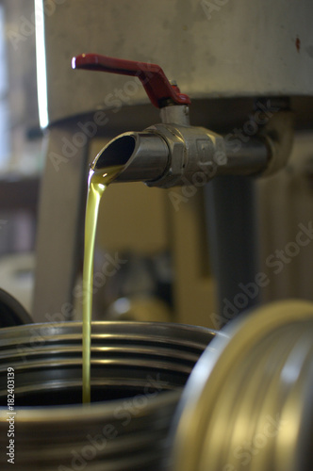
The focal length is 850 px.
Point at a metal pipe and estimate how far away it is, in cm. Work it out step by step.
Position in the image: (135, 156)
Edges: (95, 157), (168, 155)
Span in the image = sqrt((168 - 95)^2 + (157 - 155)^2) = 73 px
Physical span: about 6.0 cm
Distance = focal length * physical span / span in the image = 850 * 6.0 / 73 = 69.9 cm
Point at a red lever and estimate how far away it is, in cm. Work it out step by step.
Position in the image: (139, 71)
Edges: (73, 57), (189, 99)
Span in the image = sqrt((189 - 73)^2 + (99 - 57)^2) = 123 px
Physical span: about 10.4 cm
Distance = focal length * physical span / span in the image = 850 * 10.4 / 123 = 71.9 cm
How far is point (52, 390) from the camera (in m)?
0.753
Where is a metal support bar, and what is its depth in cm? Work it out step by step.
Position in the image: (60, 223)
Edges: (51, 319), (70, 123)
Span in the image = sqrt((70 - 51)^2 + (319 - 123)^2) = 197 px
Physical span: about 22.6 cm
Distance = focal length * physical span / span in the image = 850 * 22.6 / 197 = 97.5 cm
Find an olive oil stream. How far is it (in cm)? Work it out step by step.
Position in the image: (89, 254)
Edges: (83, 401), (100, 170)
Span in the image = sqrt((100 - 83)^2 + (401 - 170)^2) = 232 px
Physical span: about 19.8 cm
Distance = focal length * physical span / span in the image = 850 * 19.8 / 232 = 72.5 cm
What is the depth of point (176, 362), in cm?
70.4
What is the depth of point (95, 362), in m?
0.763
